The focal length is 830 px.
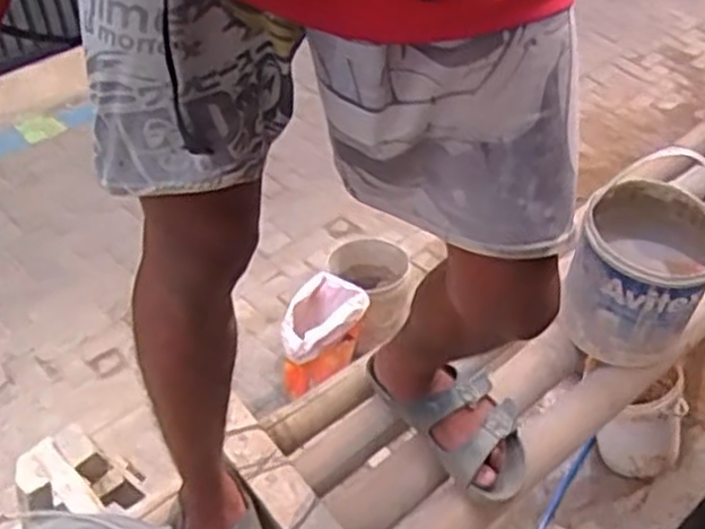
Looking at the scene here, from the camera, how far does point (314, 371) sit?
2.464m

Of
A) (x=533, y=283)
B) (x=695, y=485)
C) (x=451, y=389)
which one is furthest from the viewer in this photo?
(x=695, y=485)

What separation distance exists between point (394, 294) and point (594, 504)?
873 mm

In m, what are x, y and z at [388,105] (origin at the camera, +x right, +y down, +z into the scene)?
(0.026, -0.114, 0.592)

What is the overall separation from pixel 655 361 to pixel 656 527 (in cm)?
140.6

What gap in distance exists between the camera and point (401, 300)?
8.735ft

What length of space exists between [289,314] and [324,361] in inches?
7.00

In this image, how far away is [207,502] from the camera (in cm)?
82.9

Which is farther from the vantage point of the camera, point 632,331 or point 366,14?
point 632,331

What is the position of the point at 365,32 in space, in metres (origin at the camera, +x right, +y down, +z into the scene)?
(0.009, -0.152, 0.541)

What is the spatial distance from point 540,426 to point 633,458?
1.519 meters

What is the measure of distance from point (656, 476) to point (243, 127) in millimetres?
2116

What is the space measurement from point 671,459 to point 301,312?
116.4 cm

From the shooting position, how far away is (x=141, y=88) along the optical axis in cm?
55.0

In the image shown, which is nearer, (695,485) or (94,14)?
(94,14)

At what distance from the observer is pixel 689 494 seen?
230.0 centimetres

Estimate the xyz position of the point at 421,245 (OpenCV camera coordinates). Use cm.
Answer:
(25.0, -6.7, 296.2)

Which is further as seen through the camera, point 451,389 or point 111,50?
point 451,389

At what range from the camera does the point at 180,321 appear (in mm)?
694

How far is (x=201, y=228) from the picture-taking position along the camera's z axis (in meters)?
0.631

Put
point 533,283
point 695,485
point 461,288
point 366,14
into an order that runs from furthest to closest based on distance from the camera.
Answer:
point 695,485
point 461,288
point 533,283
point 366,14

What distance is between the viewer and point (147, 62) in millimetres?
539

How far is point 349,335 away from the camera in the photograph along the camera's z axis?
98.36 inches
